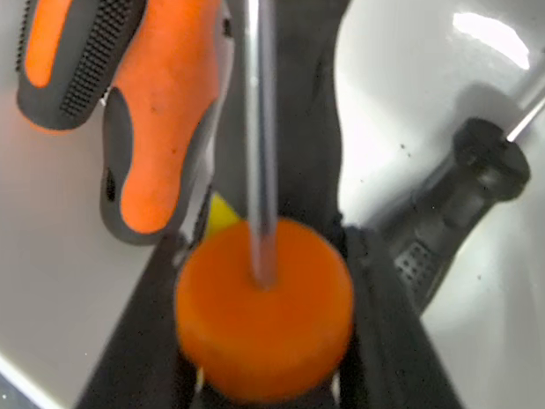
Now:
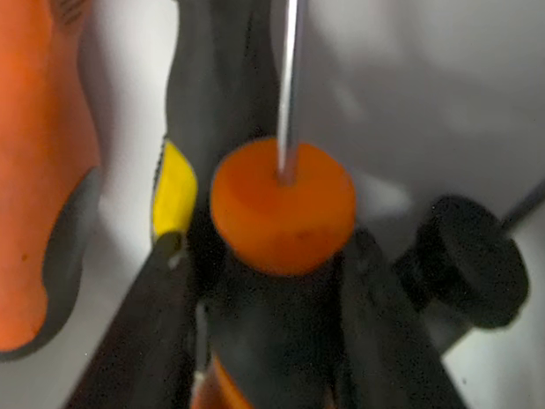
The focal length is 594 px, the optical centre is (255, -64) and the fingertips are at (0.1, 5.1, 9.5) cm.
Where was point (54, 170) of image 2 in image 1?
[197, 91]
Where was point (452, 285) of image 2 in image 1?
[479, 170]
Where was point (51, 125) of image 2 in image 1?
[200, 58]
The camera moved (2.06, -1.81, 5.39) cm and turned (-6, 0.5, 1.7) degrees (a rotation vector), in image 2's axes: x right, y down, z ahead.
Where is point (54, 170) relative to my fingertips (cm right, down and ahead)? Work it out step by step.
Same point in image 1: (197, 91)
Lens distortion: small
With the camera's turn undone = (197, 91) rotated by (6, -0.5, -1.7) degrees = (197, 28)
Disparity in x = 197 − 54 = 143 px
Pixels from centre = 197 − 255 = -58 px
Depth = (focal length × move right − pixels from centre × move ahead) ÷ disparity = (594 × 2.06 − (-58) × 5.39) ÷ 143 = (1223.64 − (-312.62)) ÷ 143 = 1536.26 ÷ 143 = 10.7 cm
Right of the camera ≈ -3.7 cm
Down from the camera ≈ 3.9 cm
From the fingertips = (right, down, depth) − fingertips = (-3.7, 3.9, 10.7) − (0.1, 5.1, 9.5) = (-3.8, -1.2, 1.2) cm
Would the fingertips close on that exact spot? no
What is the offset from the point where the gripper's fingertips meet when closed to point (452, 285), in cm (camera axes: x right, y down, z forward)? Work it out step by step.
Same point in image 1: (479, 170)
Lens distortion: small
With the camera's turn undone = (479, 170) rotated by (6, -0.5, -1.7) degrees = (471, 94)
Disparity in y = 94 − 285 = -191 px
Pixels from centre = 94 − (-64) = 158 px
Depth = (focal length × move down − pixels from centre × move ahead) ÷ disparity = (594 × (-1.81) − 158 × 5.39) ÷ (-191) = (-1075.14 − 851.62) ÷ (-191) = -1926.76 ÷ (-191) = 10.1 cm
Right of the camera ≈ 3.3 cm
Down from the camera ≈ 5.5 cm
From the fingertips = (right, down, depth) − fingertips = (3.3, 5.5, 10.1) − (0.1, 5.1, 9.5) = (3.2, 0.4, 0.6) cm
Would the fingertips close on that exact spot? maybe
